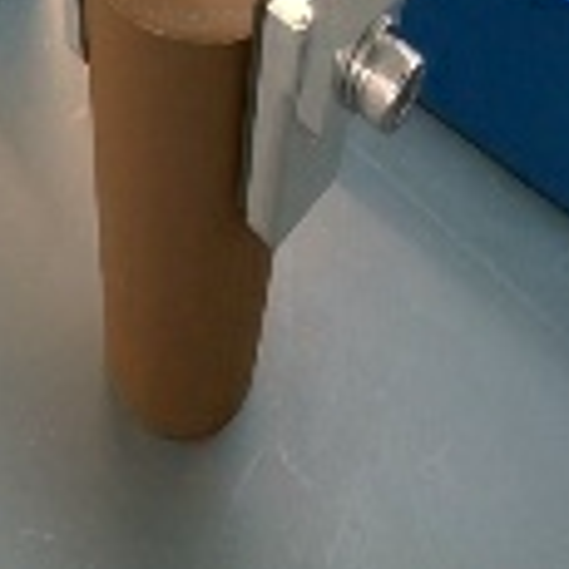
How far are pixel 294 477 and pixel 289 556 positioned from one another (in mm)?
15

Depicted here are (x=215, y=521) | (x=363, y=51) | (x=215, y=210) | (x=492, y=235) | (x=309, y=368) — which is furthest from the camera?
(x=492, y=235)

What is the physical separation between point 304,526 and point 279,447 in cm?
1.6

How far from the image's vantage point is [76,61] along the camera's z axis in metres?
0.24

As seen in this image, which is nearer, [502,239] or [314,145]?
[314,145]

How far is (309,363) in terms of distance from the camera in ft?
0.69

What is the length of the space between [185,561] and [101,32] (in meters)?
0.10

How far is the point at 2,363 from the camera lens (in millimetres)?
196

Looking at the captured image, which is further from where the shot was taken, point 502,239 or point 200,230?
point 502,239

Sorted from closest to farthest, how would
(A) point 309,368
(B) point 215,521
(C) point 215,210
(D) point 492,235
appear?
(C) point 215,210 < (B) point 215,521 < (A) point 309,368 < (D) point 492,235

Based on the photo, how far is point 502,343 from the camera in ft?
0.73

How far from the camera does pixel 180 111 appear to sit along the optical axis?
0.12m

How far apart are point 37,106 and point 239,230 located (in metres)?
0.12

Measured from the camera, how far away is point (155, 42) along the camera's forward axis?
11.4cm

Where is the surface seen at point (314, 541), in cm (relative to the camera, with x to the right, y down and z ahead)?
(0.6, 4.6, 19.1)

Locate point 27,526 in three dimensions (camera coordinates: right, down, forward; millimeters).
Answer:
(-62, 44, 180)

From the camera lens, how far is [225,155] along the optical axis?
132 millimetres

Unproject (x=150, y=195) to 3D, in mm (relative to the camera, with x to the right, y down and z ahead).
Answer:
(-24, -12, 137)

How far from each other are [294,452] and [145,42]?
0.349 feet

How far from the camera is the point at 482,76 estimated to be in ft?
0.78

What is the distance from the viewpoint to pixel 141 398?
18.7cm

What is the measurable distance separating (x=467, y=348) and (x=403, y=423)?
1.05 inches

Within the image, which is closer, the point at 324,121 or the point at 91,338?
the point at 324,121
